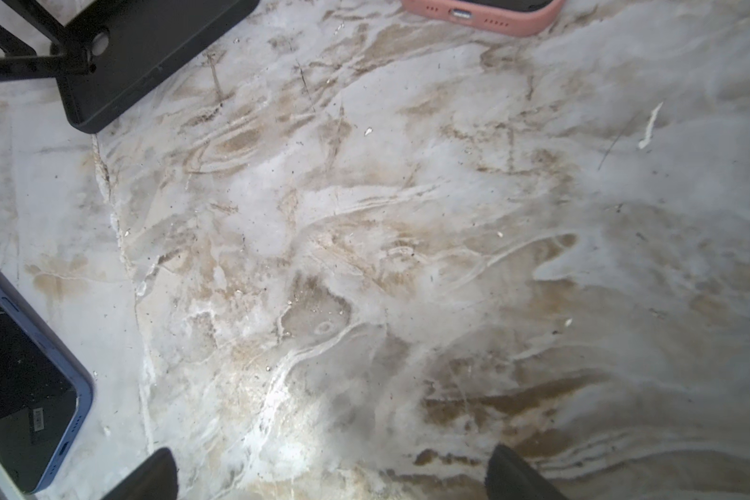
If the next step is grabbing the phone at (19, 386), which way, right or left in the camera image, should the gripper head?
left

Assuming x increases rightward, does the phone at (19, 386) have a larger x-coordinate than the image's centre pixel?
no

